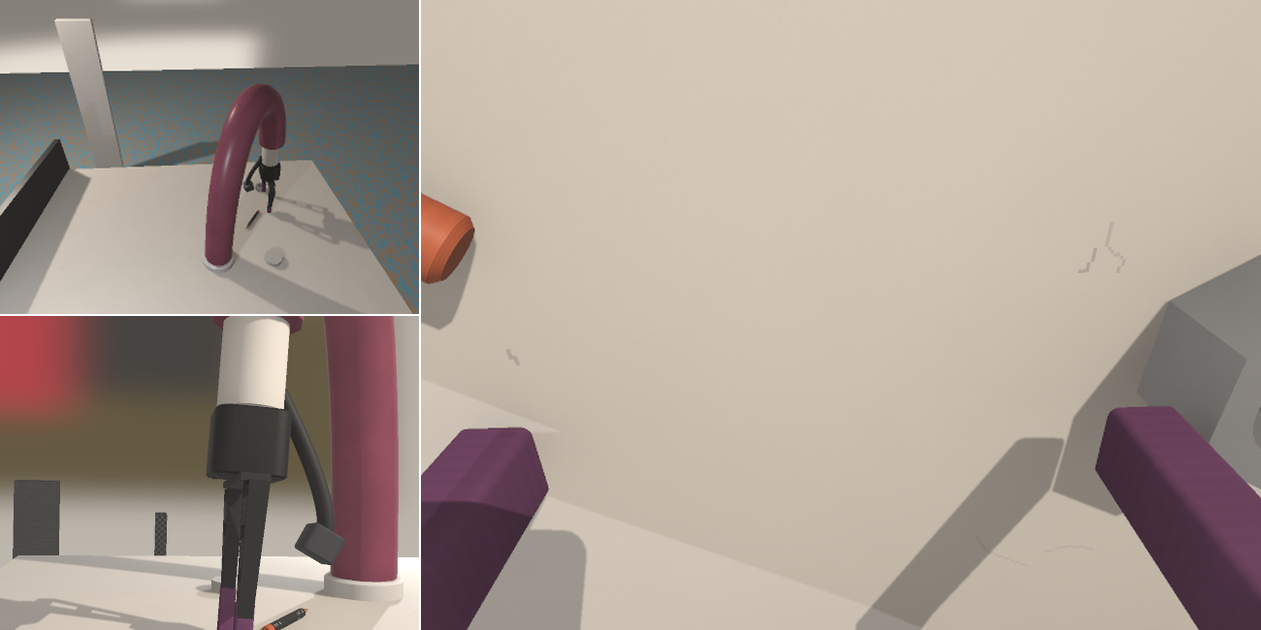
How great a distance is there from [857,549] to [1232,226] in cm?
8.6

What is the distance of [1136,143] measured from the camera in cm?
7.7

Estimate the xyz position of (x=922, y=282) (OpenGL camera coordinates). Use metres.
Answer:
(0.012, 0.005, -0.083)

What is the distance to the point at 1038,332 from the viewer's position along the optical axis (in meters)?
0.091

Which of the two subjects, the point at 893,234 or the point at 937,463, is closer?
the point at 893,234

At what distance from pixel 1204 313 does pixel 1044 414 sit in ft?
0.099

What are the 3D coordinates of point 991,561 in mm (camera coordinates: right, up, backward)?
(32, -52, -119)

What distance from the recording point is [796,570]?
0.368 ft

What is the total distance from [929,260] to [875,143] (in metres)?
0.019

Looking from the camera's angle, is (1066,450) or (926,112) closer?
(926,112)

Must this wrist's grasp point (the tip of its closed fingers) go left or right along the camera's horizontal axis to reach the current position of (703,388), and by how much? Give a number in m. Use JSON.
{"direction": "left", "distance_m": 0.019}

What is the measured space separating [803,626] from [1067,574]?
0.059 metres

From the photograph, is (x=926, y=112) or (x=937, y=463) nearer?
(x=926, y=112)

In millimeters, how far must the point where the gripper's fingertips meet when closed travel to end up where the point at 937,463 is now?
26

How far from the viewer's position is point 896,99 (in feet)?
0.229

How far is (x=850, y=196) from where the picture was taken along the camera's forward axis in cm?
7.5

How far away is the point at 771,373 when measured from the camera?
8.8 centimetres

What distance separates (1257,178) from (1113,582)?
0.094 metres

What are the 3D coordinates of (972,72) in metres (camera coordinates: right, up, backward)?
(0.016, 0.030, -0.069)

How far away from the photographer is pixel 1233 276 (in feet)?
0.288

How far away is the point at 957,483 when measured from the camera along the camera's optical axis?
10.6 cm

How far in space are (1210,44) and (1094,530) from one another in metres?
0.093

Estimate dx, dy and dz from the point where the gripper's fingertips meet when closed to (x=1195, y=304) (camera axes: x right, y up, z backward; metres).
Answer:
(0.057, 0.022, 0.000)

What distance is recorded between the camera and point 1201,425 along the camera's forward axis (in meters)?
0.085
